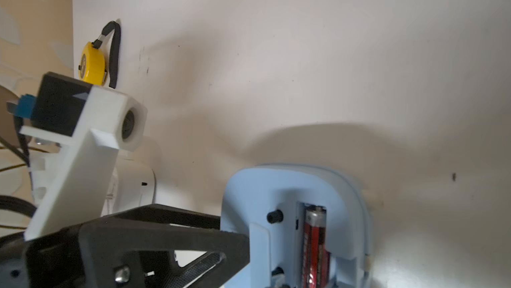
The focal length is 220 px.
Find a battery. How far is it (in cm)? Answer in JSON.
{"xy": [315, 264], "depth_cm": 11.5}
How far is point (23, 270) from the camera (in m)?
0.10
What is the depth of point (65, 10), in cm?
50.4
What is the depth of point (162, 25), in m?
0.26
